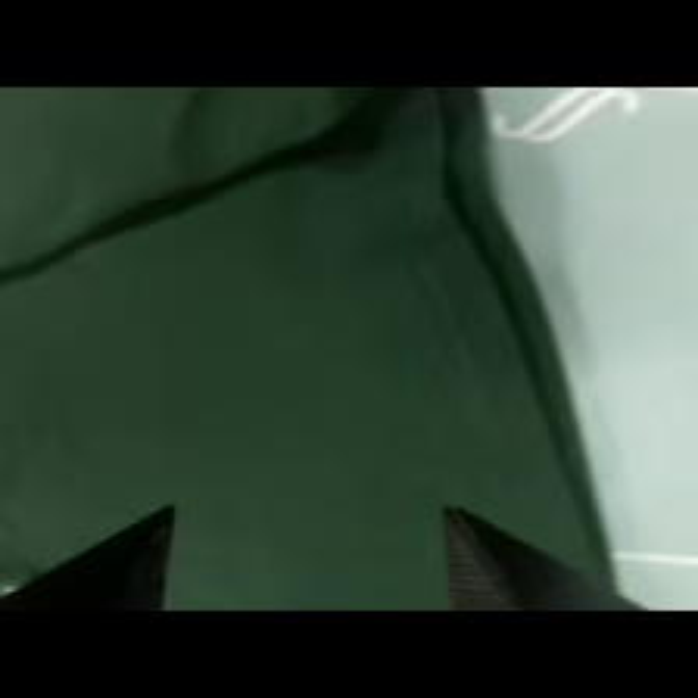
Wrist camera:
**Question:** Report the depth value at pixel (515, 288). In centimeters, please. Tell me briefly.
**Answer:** 19 cm or so.

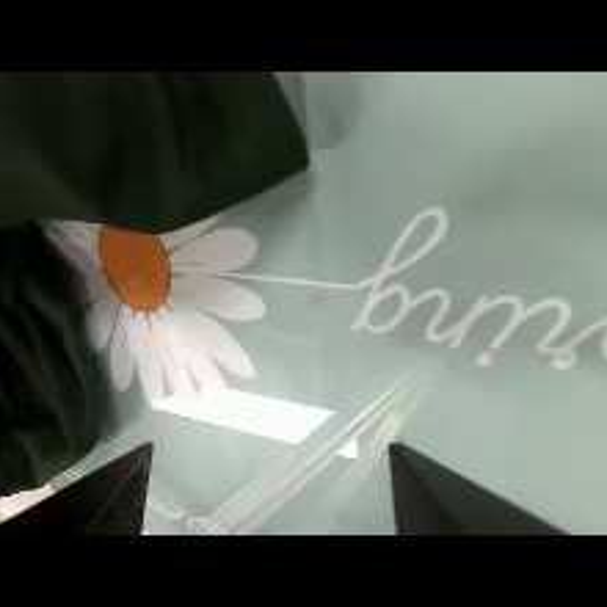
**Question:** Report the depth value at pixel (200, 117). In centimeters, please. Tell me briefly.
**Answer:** 21 cm or so.

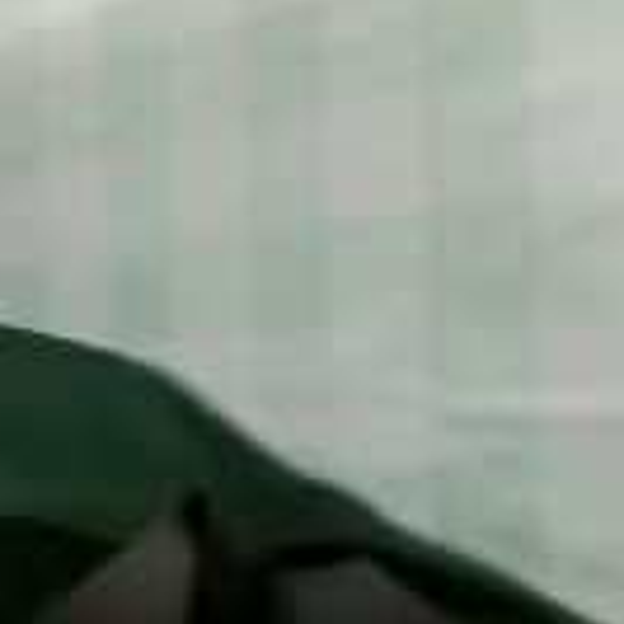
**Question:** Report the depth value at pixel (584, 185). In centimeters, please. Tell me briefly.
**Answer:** 34 cm or so.

